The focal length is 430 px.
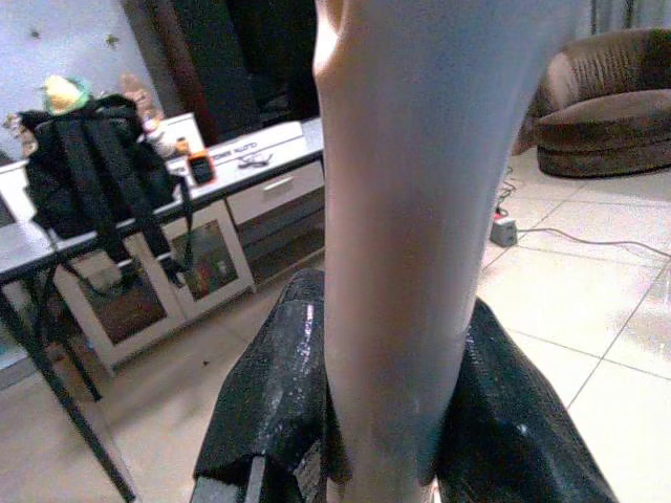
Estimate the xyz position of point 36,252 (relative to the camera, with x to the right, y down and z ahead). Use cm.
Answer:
(-58.5, 0.1, 82.7)

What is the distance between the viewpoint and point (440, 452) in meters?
0.066

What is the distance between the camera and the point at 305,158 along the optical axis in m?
1.061

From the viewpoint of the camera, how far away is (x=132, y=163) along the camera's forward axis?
0.848 m

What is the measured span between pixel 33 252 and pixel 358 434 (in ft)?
3.215

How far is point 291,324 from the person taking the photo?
6.7cm

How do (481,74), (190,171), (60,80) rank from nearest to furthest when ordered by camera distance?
(481,74) → (60,80) → (190,171)

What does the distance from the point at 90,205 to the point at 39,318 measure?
39.0cm

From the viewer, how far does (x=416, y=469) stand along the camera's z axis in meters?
0.065

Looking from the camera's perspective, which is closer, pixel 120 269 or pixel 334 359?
pixel 334 359

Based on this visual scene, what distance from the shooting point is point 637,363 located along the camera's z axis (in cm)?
96.0

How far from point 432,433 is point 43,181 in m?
0.957

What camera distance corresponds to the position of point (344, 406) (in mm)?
61

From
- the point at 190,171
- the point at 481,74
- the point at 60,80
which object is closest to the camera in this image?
the point at 481,74

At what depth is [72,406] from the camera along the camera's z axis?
2.884 feet

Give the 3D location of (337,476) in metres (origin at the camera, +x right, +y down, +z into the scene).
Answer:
(0.000, 0.036, 0.068)

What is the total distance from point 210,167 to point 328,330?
3.444 ft

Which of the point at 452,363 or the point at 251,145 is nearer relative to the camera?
the point at 452,363

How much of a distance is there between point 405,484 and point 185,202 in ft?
3.026

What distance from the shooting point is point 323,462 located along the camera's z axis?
60mm

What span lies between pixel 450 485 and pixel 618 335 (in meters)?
1.201

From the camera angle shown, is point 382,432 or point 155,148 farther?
point 155,148

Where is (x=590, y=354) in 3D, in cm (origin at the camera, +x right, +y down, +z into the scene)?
(60.2, 24.5, 101.0)
